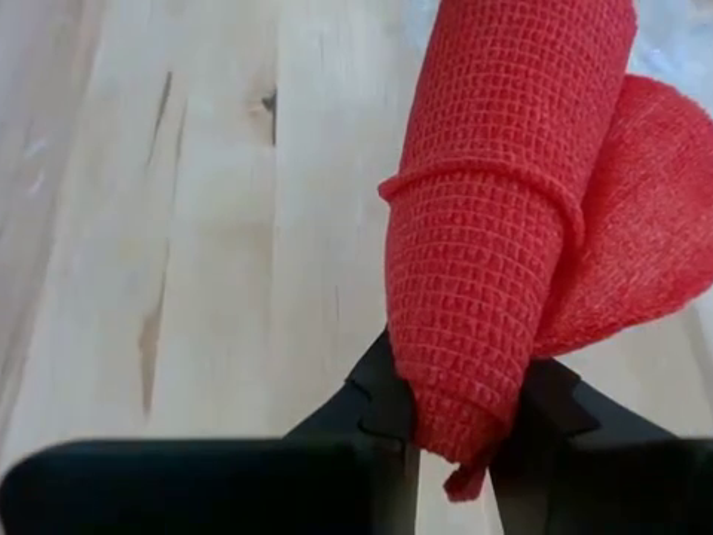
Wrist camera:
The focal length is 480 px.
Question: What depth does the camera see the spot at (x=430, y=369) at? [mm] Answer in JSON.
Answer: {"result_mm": 76}

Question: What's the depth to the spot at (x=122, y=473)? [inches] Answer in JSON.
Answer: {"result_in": 1.4}

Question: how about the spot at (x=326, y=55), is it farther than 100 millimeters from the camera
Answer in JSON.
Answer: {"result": true}

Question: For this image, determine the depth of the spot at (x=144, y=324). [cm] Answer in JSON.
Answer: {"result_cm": 20.2}

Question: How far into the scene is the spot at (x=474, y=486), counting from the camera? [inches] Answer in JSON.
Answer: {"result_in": 3.1}

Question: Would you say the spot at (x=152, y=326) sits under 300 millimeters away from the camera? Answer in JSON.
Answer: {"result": true}

